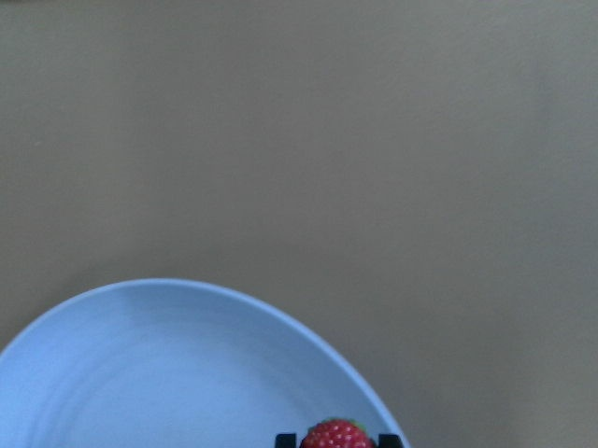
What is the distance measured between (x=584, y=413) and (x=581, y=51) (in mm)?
156

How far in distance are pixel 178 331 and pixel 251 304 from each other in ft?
0.149

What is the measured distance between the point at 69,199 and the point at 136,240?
47mm

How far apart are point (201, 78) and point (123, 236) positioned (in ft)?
0.299

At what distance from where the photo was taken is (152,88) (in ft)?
0.746

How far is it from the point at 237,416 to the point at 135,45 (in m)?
0.202

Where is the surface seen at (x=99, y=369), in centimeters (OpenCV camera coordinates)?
(-10.4, 7.6, 22.4)

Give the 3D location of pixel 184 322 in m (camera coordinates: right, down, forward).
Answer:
(-0.057, 0.050, 0.214)

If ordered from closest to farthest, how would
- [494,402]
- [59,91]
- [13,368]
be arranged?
[494,402], [13,368], [59,91]

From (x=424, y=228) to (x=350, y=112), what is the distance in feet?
0.209

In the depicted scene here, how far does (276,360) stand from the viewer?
0.672ft

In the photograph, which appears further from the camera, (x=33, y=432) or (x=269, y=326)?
(x=33, y=432)

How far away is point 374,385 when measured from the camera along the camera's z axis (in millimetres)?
193

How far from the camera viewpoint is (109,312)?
215mm

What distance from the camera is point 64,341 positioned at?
0.716 feet

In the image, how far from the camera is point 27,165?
9.48 inches

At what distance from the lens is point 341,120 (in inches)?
8.02

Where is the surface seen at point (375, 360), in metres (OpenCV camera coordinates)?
(0.034, 0.062, 0.193)

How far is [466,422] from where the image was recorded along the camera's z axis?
186mm

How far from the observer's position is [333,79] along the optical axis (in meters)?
0.206

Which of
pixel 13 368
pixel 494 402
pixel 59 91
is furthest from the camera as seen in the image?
pixel 59 91

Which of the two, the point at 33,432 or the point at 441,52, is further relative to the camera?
the point at 33,432

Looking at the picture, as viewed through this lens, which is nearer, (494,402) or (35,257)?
(494,402)
